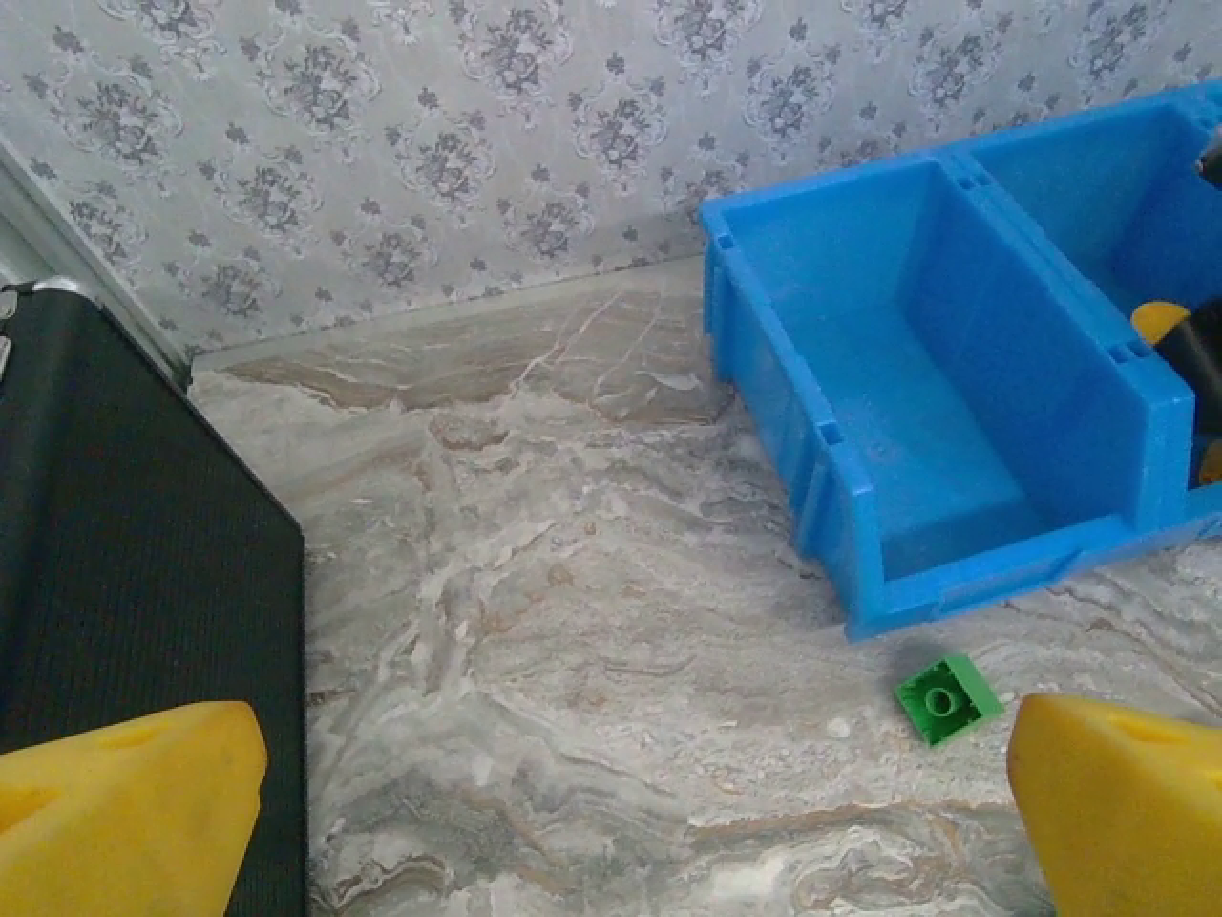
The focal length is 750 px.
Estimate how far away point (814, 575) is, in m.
0.414
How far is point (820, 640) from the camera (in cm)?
39.3
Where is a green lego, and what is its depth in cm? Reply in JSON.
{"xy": [948, 698], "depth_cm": 36.0}
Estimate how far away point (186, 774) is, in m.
0.079
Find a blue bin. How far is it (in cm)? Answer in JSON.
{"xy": [974, 428], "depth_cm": 45.2}
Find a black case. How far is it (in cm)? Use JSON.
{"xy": [149, 562], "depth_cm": 27.4}
